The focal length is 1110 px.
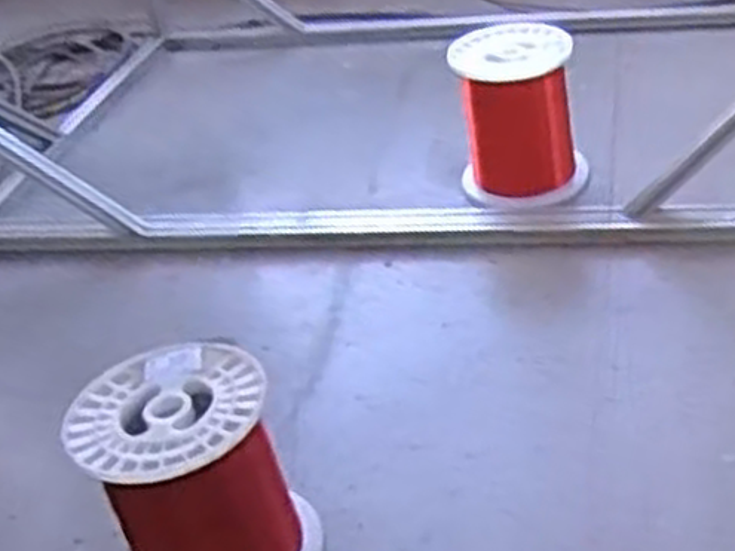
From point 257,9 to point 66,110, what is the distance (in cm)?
45.9

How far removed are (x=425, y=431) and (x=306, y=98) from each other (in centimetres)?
101.0

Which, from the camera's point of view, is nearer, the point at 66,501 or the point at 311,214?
the point at 66,501

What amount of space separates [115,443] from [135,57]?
1.538m

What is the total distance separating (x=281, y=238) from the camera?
1.813m

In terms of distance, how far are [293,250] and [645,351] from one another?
0.621m

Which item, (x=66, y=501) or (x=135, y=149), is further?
(x=135, y=149)

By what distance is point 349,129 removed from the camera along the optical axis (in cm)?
210.4

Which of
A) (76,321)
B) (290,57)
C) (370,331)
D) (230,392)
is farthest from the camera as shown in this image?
(290,57)

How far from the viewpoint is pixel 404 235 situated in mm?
1738

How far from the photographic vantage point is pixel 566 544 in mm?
1198

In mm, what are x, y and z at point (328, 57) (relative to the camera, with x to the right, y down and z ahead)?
(-72, -446, 2331)

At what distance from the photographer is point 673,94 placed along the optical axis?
2149 millimetres

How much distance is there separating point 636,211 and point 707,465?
1.549ft

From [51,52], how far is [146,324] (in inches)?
41.88

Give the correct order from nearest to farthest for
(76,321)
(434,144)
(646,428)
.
(646,428) < (76,321) < (434,144)

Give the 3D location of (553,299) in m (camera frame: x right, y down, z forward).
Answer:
(0.268, 0.034, 1.580)

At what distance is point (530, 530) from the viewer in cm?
122.6

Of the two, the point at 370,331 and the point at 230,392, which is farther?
the point at 370,331

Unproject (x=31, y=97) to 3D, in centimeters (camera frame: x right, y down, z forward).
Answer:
(-64.9, -35.0, 235.7)

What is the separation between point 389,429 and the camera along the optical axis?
1.386 meters

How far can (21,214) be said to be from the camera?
198.2 centimetres

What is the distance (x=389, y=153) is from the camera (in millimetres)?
1998
